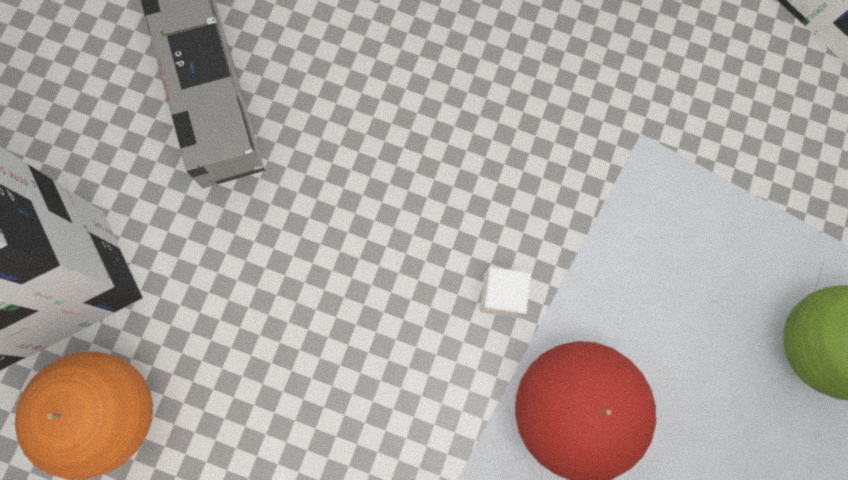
distance from point column 190, row 132 to the block at column 505, row 292 in cm? Round it.
21 cm
Depth estimate for point column 539, row 349, please. I need it in cm. Round it.
43 cm
How far apart, point to point, are point column 226, row 91 and point column 481, row 282 in cm? Round it.
20 cm
Determine whether the block at column 505, row 292 is located at a distance greater than 23 cm from the camera.
yes
